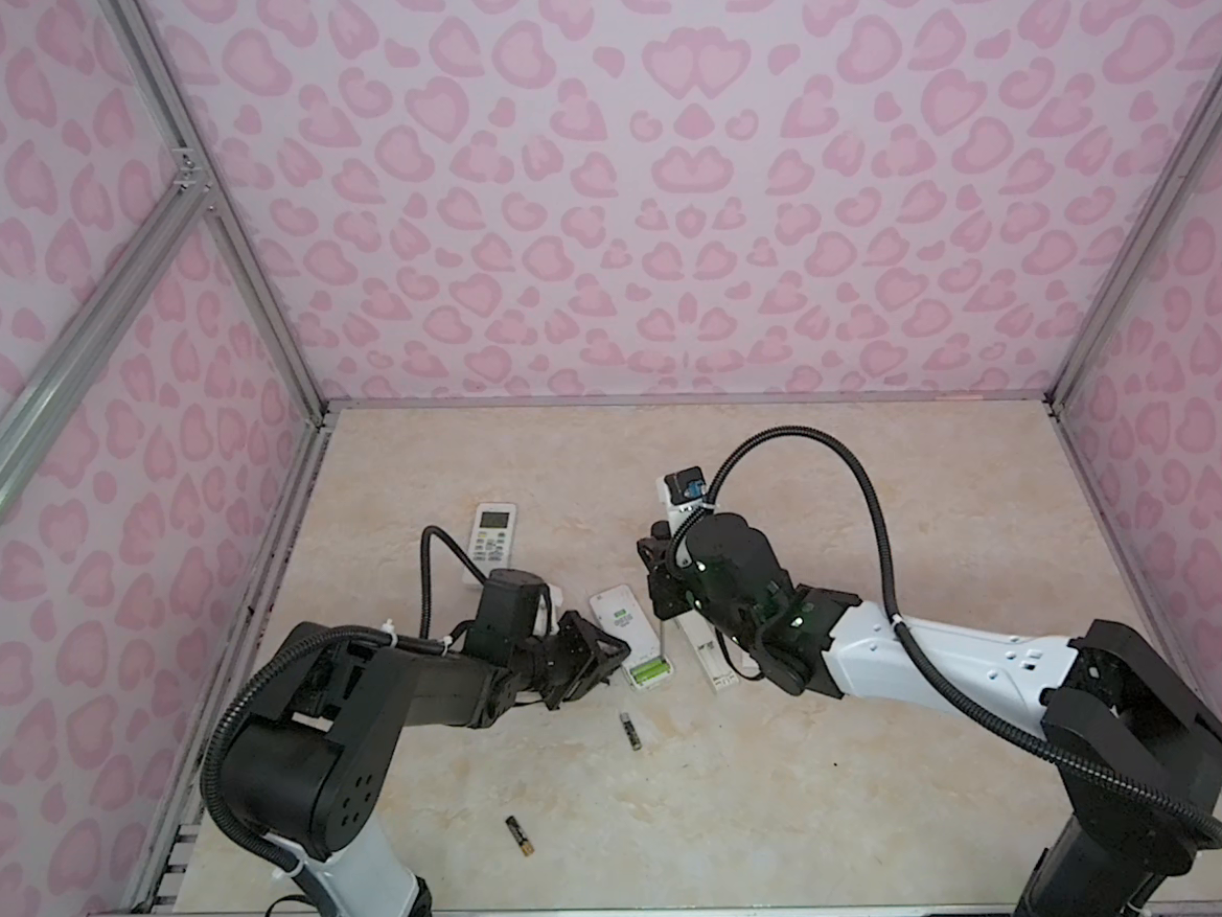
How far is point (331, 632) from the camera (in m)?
0.534
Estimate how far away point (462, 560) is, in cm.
92.6
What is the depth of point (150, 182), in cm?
87.8
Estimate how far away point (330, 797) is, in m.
0.461
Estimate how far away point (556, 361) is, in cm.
120.5
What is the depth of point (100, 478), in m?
0.804
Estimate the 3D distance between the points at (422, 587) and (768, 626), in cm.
37.4
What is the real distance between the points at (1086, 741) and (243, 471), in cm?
103.6
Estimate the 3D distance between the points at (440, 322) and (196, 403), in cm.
33.9
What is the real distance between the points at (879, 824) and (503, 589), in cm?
47.4
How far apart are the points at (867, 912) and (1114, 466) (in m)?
0.753
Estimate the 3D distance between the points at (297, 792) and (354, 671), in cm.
9.4
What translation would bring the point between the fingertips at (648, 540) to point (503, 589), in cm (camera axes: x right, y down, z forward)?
-14.3, 4.0, -9.2
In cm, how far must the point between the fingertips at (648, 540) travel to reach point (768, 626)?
23.5
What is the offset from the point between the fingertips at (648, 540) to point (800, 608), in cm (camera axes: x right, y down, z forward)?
12.9, 4.0, -19.6
